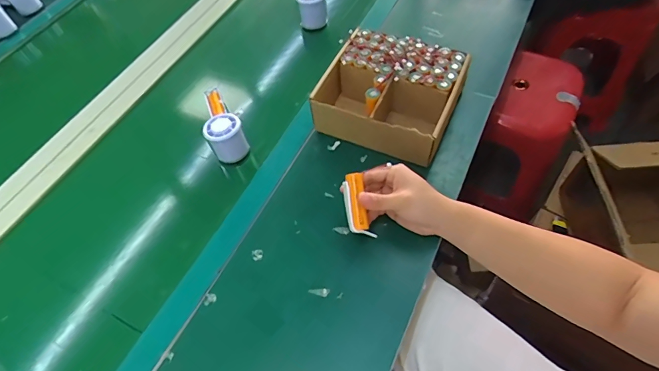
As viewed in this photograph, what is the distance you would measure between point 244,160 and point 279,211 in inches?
5.67

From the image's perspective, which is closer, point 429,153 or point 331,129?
point 429,153

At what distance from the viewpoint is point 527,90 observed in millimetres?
1061

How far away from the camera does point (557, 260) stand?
0.456m

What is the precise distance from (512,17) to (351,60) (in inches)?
17.81

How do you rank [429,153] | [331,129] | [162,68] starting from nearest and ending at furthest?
[429,153]
[331,129]
[162,68]

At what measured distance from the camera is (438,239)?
0.523 metres

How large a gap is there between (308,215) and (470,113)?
31.6 centimetres

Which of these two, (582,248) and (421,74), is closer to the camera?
(582,248)

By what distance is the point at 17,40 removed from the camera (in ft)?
2.971

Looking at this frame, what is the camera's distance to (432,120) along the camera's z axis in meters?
0.612

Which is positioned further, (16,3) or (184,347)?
(16,3)

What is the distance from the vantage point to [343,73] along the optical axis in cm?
62.1

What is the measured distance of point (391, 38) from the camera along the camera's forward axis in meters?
0.622

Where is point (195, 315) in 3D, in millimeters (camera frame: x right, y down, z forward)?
(-167, 162, 483)

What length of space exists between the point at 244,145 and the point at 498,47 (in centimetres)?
73.8

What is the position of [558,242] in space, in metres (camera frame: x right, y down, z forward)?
(0.273, 0.068, 0.461)

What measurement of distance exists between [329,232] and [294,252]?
55mm

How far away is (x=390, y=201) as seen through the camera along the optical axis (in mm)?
477

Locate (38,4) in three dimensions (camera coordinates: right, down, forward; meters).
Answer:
(-0.703, -0.438, 0.936)

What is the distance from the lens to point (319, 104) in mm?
565

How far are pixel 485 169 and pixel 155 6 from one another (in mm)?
1310

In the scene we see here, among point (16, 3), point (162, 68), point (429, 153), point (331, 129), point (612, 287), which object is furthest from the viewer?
point (16, 3)
